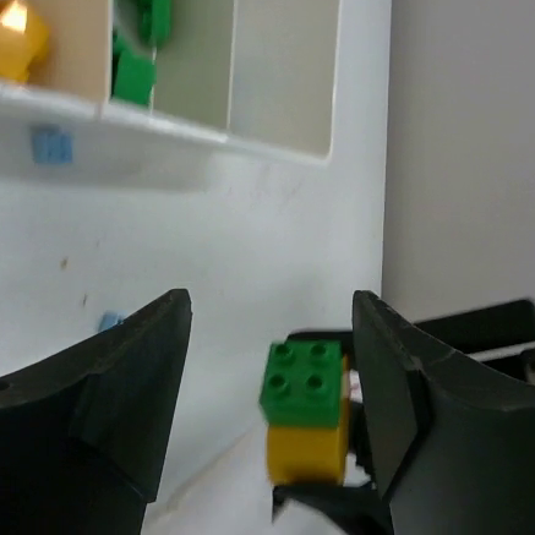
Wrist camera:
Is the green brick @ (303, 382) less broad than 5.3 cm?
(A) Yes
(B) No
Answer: (A) Yes
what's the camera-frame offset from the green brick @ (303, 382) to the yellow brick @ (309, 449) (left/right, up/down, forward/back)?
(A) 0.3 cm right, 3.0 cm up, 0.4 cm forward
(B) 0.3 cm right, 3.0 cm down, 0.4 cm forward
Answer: (B) 0.3 cm right, 3.0 cm down, 0.4 cm forward
